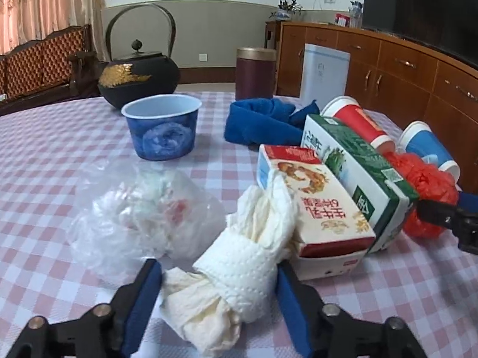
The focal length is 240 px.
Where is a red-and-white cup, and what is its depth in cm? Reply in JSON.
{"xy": [345, 108], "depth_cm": 22.2}
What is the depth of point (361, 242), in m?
0.114
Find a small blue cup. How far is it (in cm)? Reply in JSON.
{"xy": [162, 121], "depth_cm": 20.7}
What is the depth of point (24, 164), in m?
0.240
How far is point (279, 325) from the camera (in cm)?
11.1
